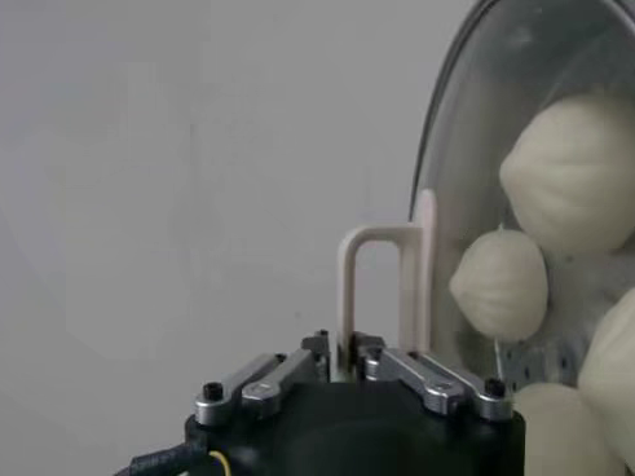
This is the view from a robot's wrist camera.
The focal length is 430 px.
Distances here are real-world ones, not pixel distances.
The spot at pixel (x=260, y=232) and the spot at pixel (x=314, y=282) sit about 9.3 centimetres from each other.
Measured point to point, the spot at pixel (x=163, y=436) and the spot at pixel (x=186, y=215) are 29.2 centimetres apart.
As the crow flies, the spot at pixel (x=176, y=260) to the spot at pixel (x=190, y=340) is 10.5 centimetres.
The depth of the spot at pixel (x=163, y=436) is 55.2 centimetres.
